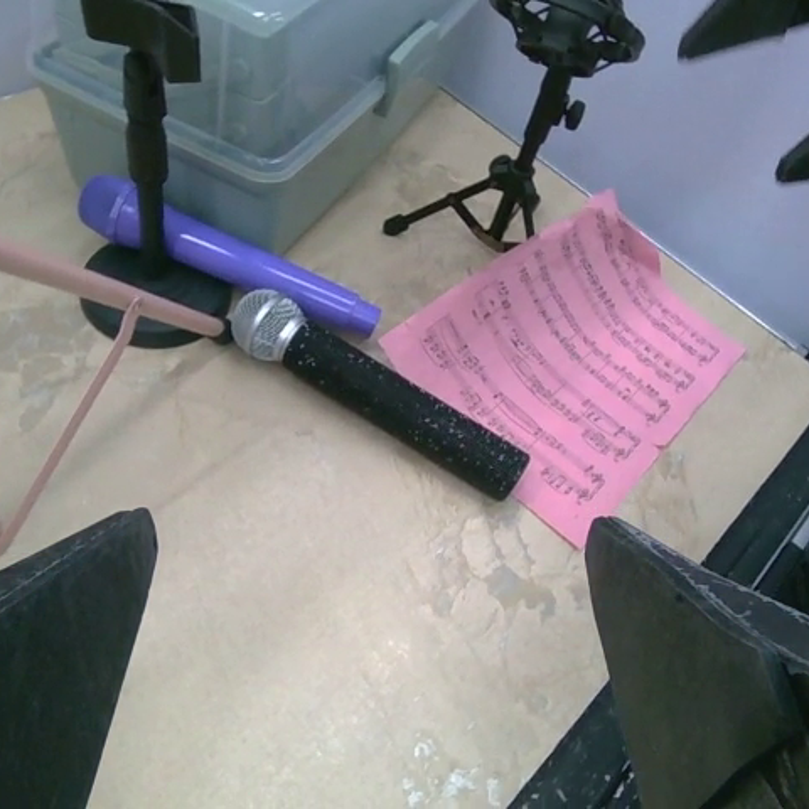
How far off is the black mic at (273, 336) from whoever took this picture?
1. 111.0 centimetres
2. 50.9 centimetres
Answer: 2. 50.9 centimetres
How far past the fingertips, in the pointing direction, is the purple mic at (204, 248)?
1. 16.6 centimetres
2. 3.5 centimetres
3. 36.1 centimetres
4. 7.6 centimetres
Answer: 3. 36.1 centimetres
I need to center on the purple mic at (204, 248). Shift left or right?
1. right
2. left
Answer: 2. left
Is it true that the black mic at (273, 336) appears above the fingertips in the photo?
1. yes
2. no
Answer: 1. yes
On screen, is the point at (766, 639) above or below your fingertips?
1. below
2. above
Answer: 1. below
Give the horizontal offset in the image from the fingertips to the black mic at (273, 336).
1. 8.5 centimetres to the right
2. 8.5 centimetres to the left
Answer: 2. 8.5 centimetres to the left
